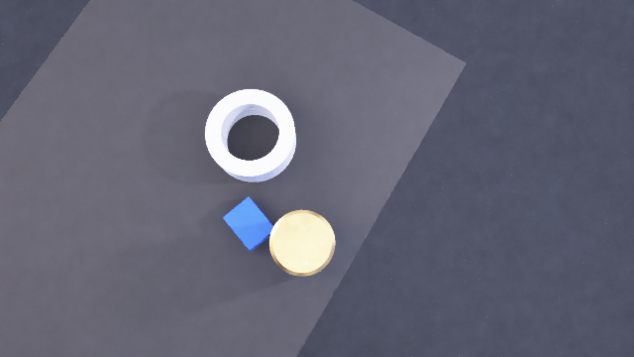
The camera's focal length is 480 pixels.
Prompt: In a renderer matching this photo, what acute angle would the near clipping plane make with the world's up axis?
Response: 80 deg.

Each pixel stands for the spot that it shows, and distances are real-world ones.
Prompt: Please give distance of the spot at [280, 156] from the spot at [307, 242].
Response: 13 centimetres.

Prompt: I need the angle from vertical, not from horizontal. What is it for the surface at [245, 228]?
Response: 90 deg.

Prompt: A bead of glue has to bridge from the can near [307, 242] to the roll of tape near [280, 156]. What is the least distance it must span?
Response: 7 centimetres.

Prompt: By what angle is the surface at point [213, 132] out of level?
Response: 0 deg.

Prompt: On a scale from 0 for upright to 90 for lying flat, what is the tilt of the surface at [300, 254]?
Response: 90 deg.

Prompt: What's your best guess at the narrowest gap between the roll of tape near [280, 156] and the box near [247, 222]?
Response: 2 centimetres.

